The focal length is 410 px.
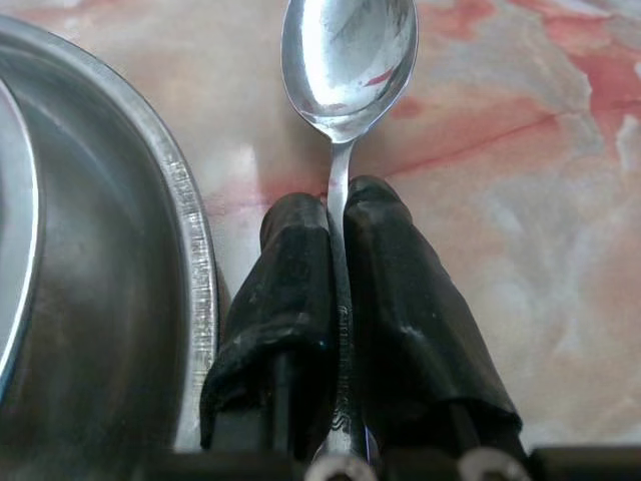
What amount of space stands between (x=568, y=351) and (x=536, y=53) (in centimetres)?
13.3

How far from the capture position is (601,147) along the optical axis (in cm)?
14.9

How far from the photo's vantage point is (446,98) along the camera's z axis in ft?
0.50

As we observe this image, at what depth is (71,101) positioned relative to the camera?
0.12m

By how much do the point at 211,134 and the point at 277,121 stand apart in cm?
2.3

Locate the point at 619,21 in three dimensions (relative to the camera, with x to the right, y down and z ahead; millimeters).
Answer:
(150, -108, 199)

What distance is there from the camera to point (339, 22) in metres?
0.12

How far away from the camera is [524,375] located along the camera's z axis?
0.10 m

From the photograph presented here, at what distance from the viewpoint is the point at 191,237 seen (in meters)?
0.09

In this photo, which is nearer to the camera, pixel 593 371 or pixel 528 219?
pixel 593 371

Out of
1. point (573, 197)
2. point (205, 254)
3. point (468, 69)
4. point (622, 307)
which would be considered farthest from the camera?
point (468, 69)

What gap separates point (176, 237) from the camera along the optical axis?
3.76 inches

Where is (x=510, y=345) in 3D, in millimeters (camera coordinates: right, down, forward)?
(52, 29, 108)

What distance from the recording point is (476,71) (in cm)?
16.3

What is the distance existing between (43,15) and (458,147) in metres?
0.18

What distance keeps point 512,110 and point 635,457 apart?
0.423 ft

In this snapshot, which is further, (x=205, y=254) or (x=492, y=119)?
(x=492, y=119)
